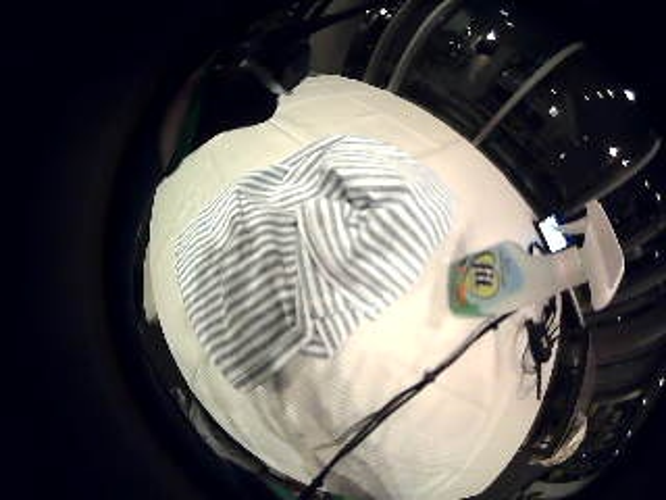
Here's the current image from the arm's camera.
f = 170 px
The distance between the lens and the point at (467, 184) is 37.0cm.
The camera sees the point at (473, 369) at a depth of 19.2cm.
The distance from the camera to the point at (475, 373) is 18.9cm.
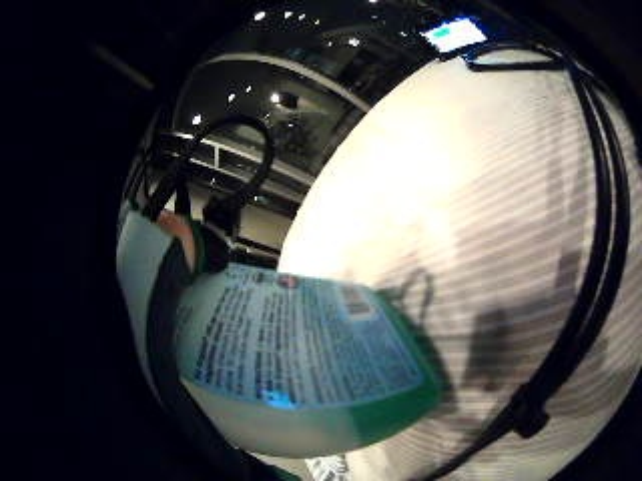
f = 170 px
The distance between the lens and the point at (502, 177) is 7.9cm.
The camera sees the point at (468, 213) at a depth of 9.3cm.
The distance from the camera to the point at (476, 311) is 6.9cm.
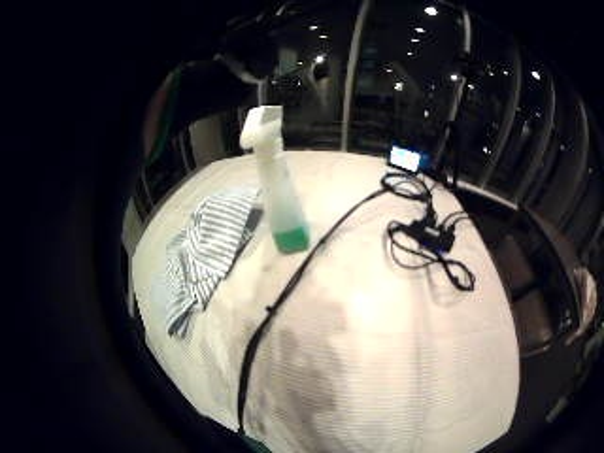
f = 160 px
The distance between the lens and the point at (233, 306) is 15.8cm.
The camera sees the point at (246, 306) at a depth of 16.4cm.
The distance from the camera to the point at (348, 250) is 25.8cm.
